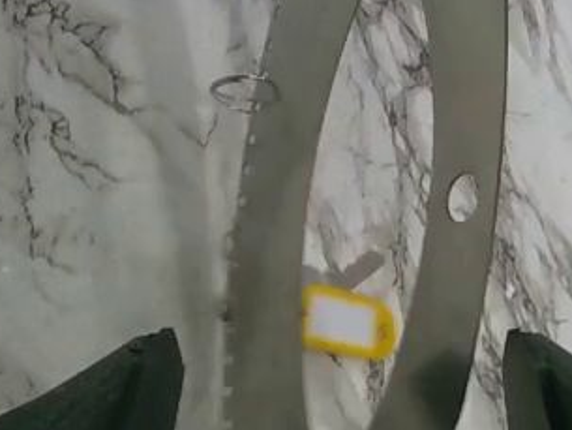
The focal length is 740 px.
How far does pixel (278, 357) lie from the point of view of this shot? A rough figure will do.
Maybe 23 centimeters.
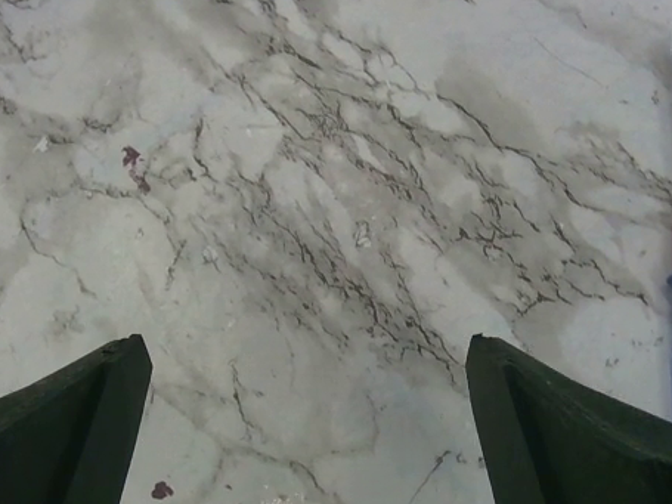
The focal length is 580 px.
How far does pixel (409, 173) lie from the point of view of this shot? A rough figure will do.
Maybe 26 centimeters.
